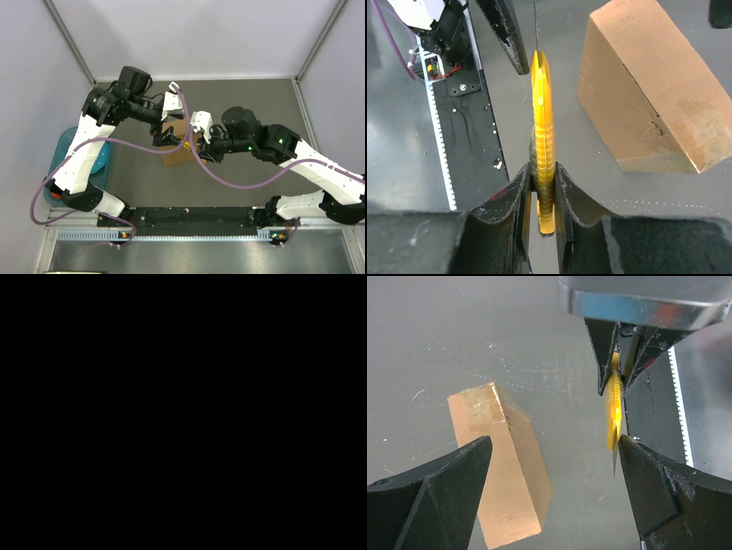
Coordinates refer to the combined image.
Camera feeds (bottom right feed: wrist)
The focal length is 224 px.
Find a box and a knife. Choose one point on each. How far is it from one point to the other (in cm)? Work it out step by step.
Box: at (500, 470), depth: about 25.1 cm
Knife: at (613, 404), depth: about 14.6 cm
Difference in the image plane: about 12.1 cm
Depth difference = 25.1 - 14.6 = 10.5 cm
Total distance = sqrt(difference in the image plane^2 + depth difference^2) = sqrt(12.1^2 + 10.5^2) = 16.0 cm
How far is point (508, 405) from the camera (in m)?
0.310
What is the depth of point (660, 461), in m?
0.099
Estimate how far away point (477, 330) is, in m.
0.576
